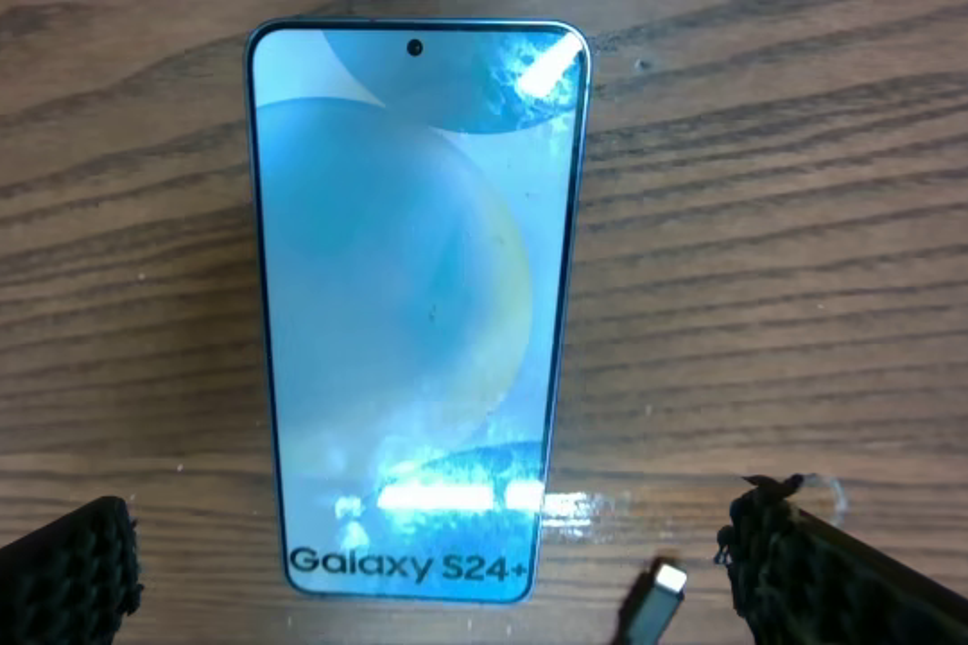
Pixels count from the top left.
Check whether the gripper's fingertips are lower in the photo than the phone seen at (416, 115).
Yes.

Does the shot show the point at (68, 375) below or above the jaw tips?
In the shot, the point at (68, 375) is above the jaw tips.

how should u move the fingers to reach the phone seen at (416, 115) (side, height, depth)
1 millimeter to the right; 57 millimeters up; 65 millimeters forward.

